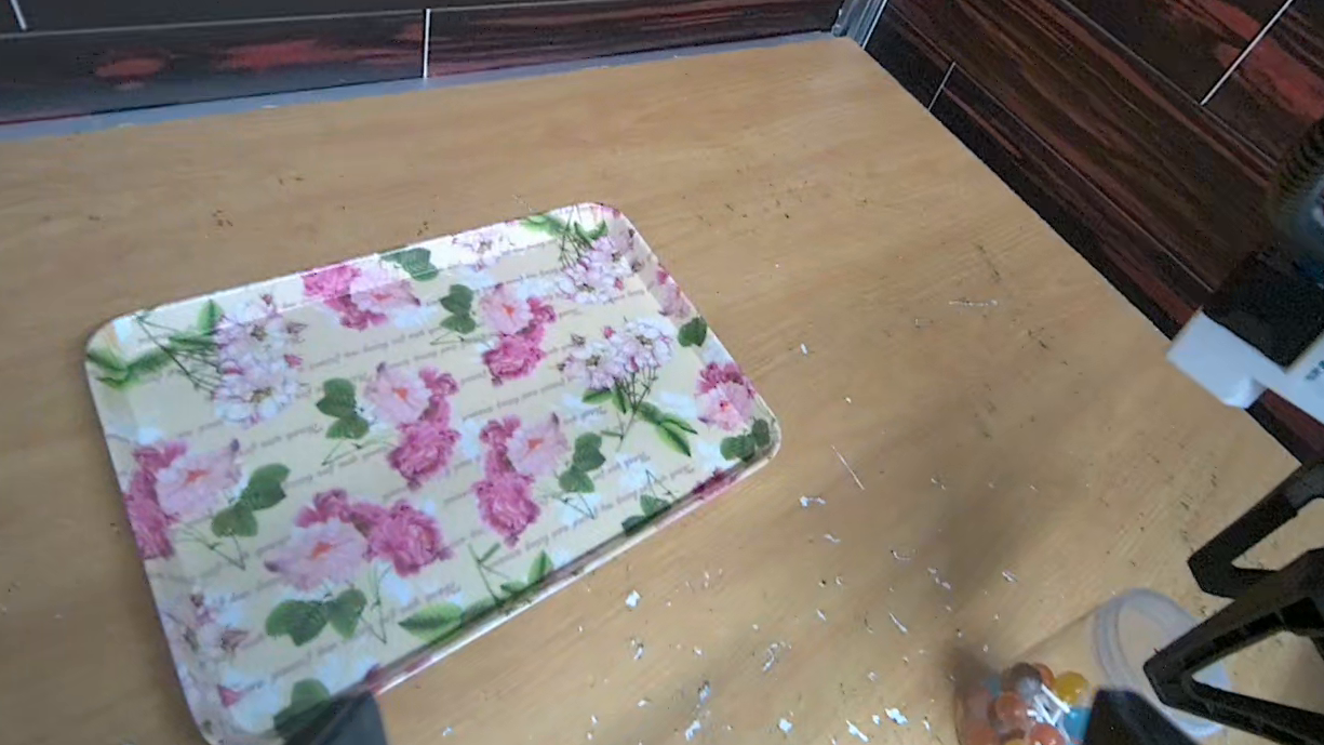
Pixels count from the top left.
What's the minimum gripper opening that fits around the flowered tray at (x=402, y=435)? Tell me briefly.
The width across the flowered tray at (x=402, y=435) works out to 20.4 cm.
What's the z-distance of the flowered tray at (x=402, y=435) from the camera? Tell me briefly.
The distance between the lens and the flowered tray at (x=402, y=435) is 36.3 cm.
